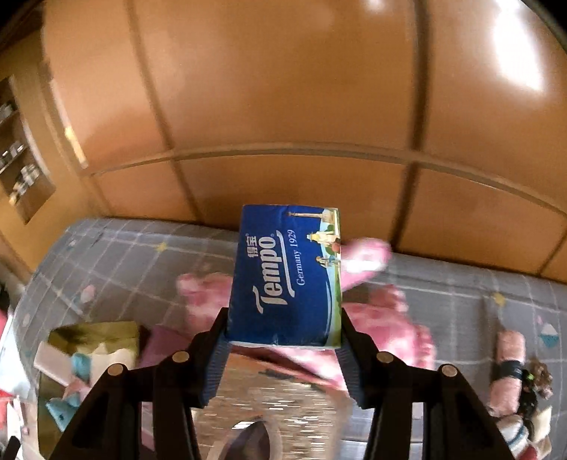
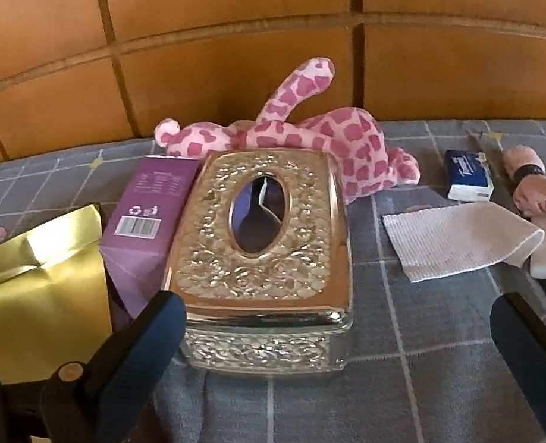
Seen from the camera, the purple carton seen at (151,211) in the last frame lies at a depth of 28.0 cm.
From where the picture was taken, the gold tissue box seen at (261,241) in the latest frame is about 23.7 cm away.
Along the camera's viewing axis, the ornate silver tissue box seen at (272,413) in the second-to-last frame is 11.8 cm out.
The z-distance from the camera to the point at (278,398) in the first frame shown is 12.6 cm.
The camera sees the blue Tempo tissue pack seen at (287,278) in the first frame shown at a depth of 10.5 cm.
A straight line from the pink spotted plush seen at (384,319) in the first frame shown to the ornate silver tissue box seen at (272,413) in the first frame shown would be 10.9 cm long.
